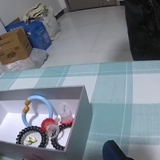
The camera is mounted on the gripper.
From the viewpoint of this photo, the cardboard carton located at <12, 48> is 1116 millimetres away.
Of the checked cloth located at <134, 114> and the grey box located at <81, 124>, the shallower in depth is the grey box.
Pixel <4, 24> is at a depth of 1304 millimetres.
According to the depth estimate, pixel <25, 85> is 357 millimetres from the camera.
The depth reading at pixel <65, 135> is 219 millimetres.
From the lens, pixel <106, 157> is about 100 millimetres away.
